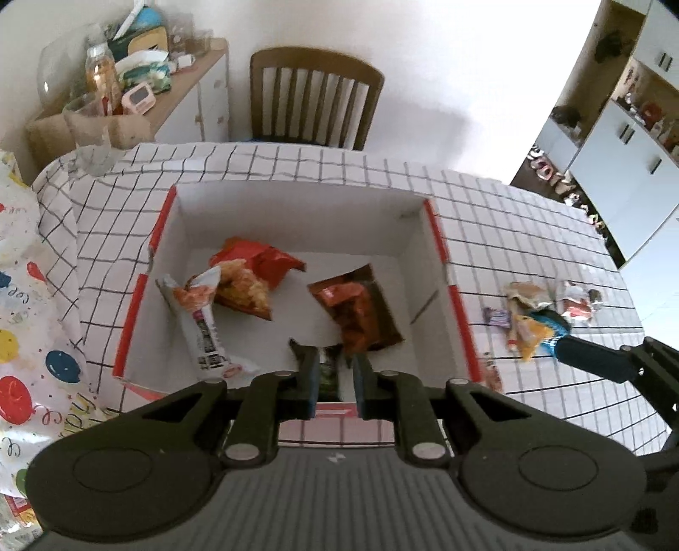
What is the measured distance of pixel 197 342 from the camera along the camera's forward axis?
26.0 centimetres

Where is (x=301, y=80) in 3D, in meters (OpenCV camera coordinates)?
(-0.114, -0.668, 0.892)

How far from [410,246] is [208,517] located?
345mm

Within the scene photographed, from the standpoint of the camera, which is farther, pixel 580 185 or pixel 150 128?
pixel 580 185

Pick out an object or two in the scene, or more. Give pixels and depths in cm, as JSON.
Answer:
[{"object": "long white wrapper", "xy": [203, 326], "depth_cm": 25.1}, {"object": "orange-brown packet", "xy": [360, 313], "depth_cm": 28.2}, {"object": "checked tablecloth", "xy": [530, 228], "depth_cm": 49.2}]

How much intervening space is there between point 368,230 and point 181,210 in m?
0.207

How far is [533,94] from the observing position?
0.886m

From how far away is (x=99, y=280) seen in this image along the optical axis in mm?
313

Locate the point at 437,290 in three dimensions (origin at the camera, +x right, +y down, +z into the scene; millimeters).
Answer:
(94, 7, 286)

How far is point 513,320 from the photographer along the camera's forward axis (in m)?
0.364

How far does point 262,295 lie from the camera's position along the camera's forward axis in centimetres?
28.2

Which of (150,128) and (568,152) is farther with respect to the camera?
(568,152)

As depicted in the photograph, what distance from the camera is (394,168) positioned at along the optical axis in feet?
1.668

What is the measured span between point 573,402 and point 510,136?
114.4 cm

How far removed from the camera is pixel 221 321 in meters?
0.310

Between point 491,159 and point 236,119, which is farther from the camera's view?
point 491,159

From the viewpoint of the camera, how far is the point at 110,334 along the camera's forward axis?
28.1 centimetres

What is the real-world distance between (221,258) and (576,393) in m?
0.474
